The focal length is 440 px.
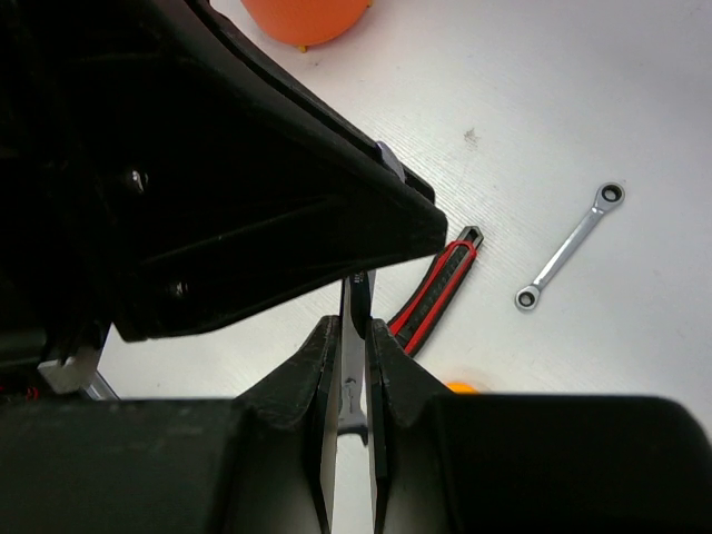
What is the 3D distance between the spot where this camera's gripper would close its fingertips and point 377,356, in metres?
0.045

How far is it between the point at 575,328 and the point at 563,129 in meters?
0.183

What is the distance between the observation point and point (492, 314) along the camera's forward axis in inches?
15.26

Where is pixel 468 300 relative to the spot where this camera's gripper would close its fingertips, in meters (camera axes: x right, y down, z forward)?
(0.105, 0.011, 0.245)

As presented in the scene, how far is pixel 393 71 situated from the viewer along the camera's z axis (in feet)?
1.502

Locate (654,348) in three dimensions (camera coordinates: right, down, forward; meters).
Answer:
(0.246, 0.068, 0.352)

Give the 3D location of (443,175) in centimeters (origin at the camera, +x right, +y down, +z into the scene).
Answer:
(8.8, -8.7, 42.3)

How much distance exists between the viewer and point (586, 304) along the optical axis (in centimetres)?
37.1

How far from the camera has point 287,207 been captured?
102 mm

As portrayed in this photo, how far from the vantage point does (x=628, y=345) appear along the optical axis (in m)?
0.357

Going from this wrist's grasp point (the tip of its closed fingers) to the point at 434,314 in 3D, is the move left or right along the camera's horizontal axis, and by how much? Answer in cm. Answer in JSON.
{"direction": "right", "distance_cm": 7.2}

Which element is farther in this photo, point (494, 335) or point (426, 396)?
point (494, 335)

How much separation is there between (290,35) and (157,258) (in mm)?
429

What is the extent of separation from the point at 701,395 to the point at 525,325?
5.44 inches

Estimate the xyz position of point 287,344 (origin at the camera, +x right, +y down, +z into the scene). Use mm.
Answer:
(-63, 77, 427)

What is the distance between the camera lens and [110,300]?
9.4 cm

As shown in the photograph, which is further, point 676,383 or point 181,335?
point 676,383

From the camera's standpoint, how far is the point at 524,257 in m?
0.390

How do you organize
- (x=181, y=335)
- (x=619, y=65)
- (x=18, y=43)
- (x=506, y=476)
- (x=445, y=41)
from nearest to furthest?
(x=506, y=476) < (x=18, y=43) < (x=181, y=335) < (x=619, y=65) < (x=445, y=41)

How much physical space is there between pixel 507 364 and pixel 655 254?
15.5cm

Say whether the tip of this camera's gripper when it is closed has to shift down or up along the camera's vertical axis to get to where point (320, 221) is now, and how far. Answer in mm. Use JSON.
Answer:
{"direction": "up", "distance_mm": 31}

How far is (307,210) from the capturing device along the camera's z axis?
0.342 ft

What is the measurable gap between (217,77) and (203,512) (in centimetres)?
7.1

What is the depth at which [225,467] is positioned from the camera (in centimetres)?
3.7

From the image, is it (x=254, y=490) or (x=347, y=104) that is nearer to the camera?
(x=254, y=490)

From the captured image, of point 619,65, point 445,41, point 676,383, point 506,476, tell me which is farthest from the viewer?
point 445,41

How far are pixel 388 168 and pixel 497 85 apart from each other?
36.8 cm
